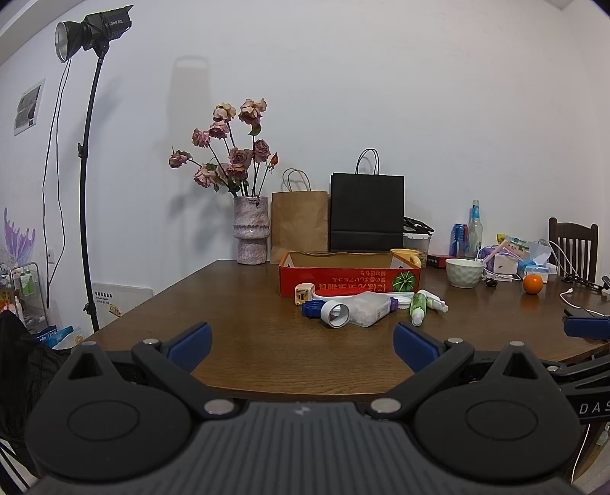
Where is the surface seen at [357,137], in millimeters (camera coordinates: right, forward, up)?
(209, 1025, 452)

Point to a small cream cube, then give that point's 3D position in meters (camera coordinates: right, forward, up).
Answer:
(302,295), at (-0.001, 0.588, -0.086)

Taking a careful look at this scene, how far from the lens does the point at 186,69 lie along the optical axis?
1.01 m

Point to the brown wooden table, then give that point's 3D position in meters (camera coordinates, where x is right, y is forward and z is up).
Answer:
(248, 342), at (-0.086, 0.425, -0.139)

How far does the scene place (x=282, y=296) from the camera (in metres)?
0.65

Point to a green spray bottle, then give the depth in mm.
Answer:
(418,306), 513 mm

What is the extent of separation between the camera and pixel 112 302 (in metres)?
1.20

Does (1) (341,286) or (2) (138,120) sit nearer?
(1) (341,286)

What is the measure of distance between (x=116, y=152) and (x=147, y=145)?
19.6 cm

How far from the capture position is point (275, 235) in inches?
41.70

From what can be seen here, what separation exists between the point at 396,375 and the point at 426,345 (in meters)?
0.26

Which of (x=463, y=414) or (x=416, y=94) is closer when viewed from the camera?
(x=463, y=414)

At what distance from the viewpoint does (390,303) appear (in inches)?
21.56

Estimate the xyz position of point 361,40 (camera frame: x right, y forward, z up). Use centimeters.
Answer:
(25.0, 94.8, 91.3)

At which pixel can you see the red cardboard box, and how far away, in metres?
[349,280], 0.641 metres

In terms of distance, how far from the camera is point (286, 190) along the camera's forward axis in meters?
1.07

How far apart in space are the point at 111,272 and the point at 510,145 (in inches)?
78.51

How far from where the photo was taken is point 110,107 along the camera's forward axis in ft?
3.45

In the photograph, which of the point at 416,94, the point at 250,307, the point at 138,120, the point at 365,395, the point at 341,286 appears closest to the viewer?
the point at 365,395

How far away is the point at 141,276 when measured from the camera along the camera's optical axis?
1175mm

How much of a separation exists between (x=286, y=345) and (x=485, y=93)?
52.19 inches

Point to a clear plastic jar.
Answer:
[358,310]
